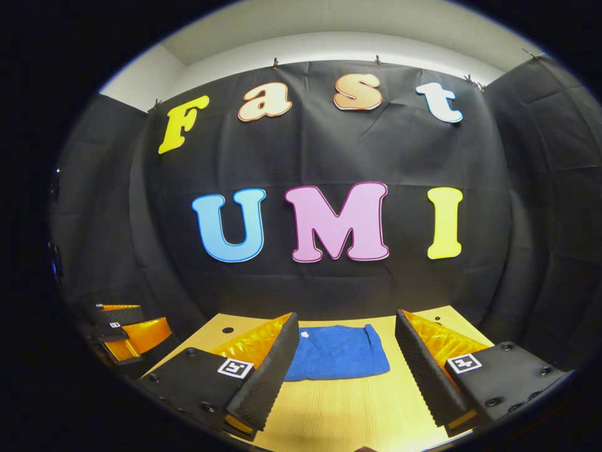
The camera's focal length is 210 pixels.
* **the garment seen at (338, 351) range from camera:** 54 centimeters
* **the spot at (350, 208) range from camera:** 69 centimeters
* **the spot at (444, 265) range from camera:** 65 centimeters
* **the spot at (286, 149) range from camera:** 70 centimeters
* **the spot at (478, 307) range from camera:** 64 centimeters
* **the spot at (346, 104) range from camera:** 64 centimeters
